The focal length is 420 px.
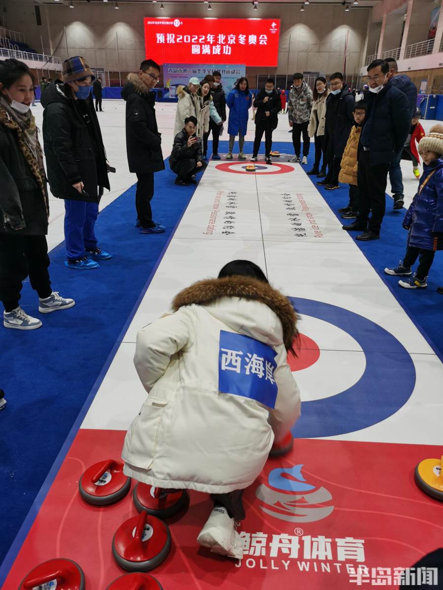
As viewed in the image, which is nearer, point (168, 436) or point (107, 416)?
point (168, 436)

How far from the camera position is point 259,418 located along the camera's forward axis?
1.33m

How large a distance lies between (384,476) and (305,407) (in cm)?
48

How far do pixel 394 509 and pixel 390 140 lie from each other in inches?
132

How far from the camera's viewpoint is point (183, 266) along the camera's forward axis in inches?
147

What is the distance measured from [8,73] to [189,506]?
2.21 meters

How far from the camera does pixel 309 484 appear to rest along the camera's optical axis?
66.6 inches

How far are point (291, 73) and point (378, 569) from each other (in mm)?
34181

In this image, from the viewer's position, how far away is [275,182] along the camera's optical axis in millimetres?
7086

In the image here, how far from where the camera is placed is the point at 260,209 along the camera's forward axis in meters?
5.52

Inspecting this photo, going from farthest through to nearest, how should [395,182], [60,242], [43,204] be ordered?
[395,182] → [60,242] → [43,204]

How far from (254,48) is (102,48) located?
35.7 feet

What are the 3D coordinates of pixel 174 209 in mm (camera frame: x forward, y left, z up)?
(5457, 605, 1099)

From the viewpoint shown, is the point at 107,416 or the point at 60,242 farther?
the point at 60,242

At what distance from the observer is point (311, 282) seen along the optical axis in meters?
3.49

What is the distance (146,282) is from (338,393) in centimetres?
183

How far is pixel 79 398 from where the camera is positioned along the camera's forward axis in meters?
2.14

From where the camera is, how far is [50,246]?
13.7ft

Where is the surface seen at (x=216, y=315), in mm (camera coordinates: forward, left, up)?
(1350, 16, -67)

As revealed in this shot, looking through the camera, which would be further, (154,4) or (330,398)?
(154,4)

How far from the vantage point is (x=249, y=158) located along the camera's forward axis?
929 centimetres

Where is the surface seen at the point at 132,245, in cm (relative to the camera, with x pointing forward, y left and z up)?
(421, 88, 49)

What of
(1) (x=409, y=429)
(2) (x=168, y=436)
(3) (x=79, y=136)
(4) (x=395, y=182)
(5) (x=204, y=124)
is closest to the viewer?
(2) (x=168, y=436)
